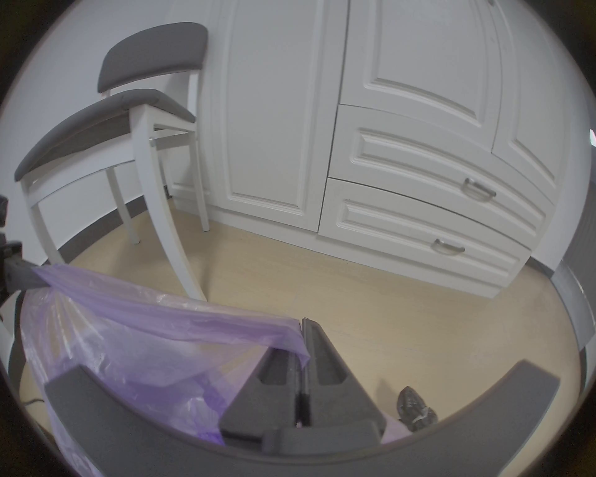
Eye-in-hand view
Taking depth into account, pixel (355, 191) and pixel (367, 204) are 4.8 centimeters apart.
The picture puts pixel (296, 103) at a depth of 32.4 centimeters.
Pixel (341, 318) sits 36.4 centimeters from the camera.
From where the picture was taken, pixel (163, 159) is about 57.5 centimeters away.
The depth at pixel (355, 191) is 39.6 centimeters.
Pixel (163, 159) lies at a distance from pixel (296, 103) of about 68.2 centimeters.
